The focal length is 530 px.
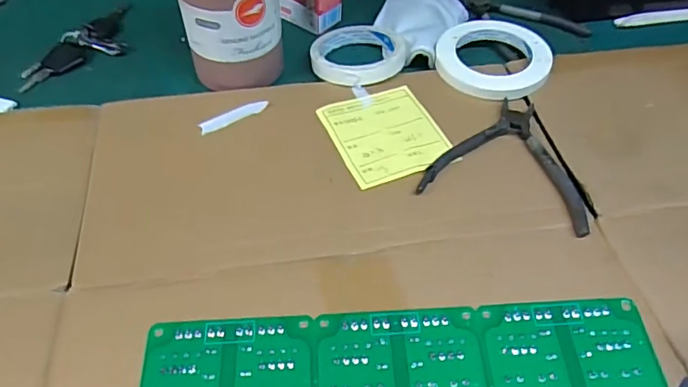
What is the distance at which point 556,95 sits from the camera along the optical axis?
19.89 inches

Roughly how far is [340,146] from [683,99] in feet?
1.105

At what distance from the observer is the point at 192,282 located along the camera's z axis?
37.5 centimetres

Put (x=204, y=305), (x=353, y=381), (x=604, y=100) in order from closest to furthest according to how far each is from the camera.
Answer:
1. (x=353, y=381)
2. (x=204, y=305)
3. (x=604, y=100)

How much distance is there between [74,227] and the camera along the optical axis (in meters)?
0.403

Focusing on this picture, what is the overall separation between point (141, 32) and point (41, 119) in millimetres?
164

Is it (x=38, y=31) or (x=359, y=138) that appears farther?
(x=38, y=31)

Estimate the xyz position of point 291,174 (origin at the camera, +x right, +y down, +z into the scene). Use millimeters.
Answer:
(-44, -16, 440)

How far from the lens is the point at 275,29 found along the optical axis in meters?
0.496

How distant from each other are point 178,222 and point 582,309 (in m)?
0.294

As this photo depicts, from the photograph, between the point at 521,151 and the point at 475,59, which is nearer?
the point at 521,151

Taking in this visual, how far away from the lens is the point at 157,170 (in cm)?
44.3

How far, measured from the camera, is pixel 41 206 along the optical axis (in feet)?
1.347

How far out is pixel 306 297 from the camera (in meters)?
0.368

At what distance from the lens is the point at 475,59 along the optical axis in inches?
21.93

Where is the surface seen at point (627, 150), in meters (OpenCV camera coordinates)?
(0.247, -0.037, 0.459)

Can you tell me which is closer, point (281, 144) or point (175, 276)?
point (175, 276)

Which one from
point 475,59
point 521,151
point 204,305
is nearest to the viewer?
point 204,305

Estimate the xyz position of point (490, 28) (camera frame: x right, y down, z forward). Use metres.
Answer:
(0.152, -0.171, 0.547)

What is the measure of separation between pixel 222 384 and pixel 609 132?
1.339 ft

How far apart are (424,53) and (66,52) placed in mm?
367

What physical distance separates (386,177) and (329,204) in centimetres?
5.5

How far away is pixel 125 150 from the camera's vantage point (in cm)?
45.5
